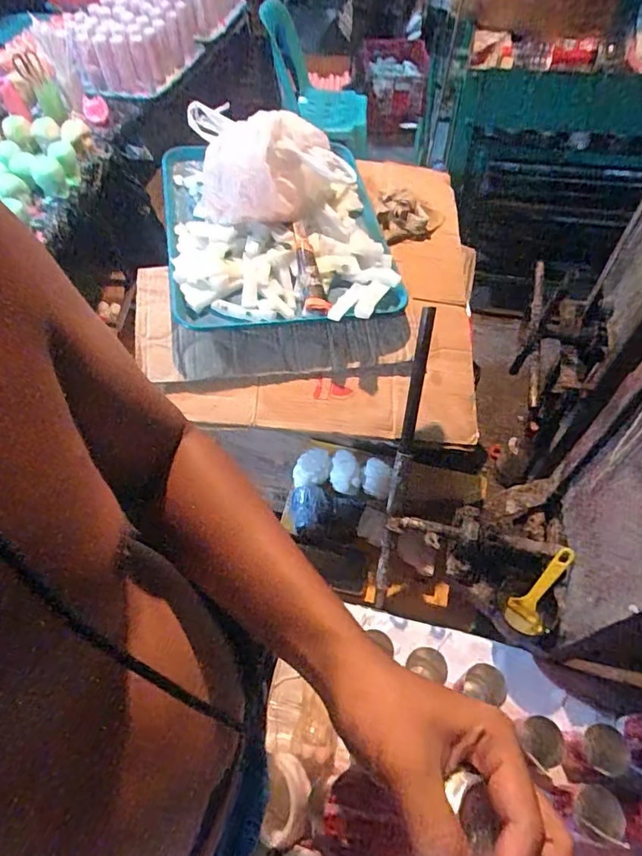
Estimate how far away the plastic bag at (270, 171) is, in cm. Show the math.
Opposite edges: (201, 178), (355, 177)
Real span ≈ 23.9 cm
Span in the image = √((355 - 201)² + (178 - 177)²) = 154 px
Focal length ≈ 510 px
Distance from the camera = focal length × real span / span in the image = 510 × 23.9 / 154 = 79.1 cm
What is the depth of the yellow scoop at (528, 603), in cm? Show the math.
Opposite edges: (561, 547), (525, 635)
Real span ≈ 12.8 cm
Span in the image = √((561 - 525)² + (635 - 547)²) = 95 px
Distance from the camera = focal length × real span / span in the image = 510 × 12.8 / 95 = 68.7 cm
